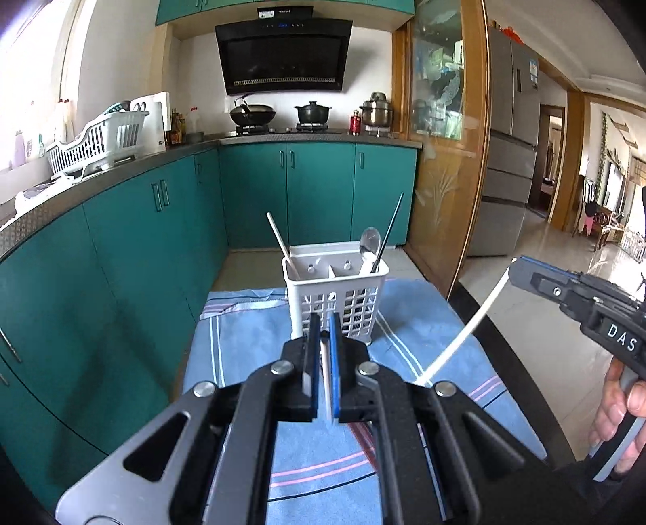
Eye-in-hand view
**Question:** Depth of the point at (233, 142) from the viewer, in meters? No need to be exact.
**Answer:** approx. 1.25 m

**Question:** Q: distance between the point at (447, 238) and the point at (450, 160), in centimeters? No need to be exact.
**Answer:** approx. 43 cm

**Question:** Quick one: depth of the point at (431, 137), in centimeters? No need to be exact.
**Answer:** approx. 127 cm

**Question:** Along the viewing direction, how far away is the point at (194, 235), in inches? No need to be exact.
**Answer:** approx. 41 in

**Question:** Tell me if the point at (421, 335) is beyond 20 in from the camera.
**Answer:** no

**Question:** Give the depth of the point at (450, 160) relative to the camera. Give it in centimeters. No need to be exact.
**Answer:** approx. 111 cm

